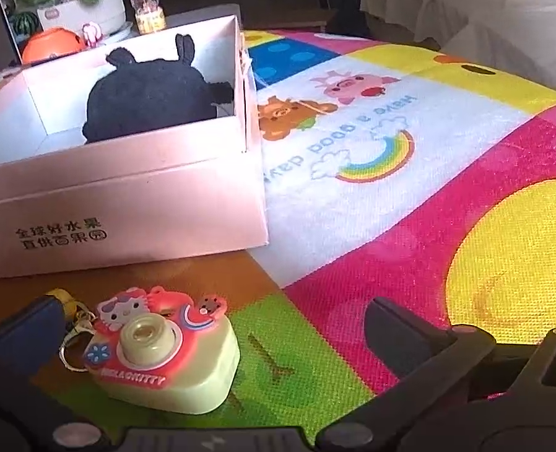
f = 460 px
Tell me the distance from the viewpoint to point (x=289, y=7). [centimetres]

275.5 centimetres.

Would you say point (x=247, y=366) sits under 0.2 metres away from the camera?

Yes.

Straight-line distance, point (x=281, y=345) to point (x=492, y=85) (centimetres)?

25.0 centimetres.

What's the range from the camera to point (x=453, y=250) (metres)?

0.198 metres.

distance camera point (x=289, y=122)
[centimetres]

31.6 centimetres.

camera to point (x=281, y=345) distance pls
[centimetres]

17.7 centimetres.

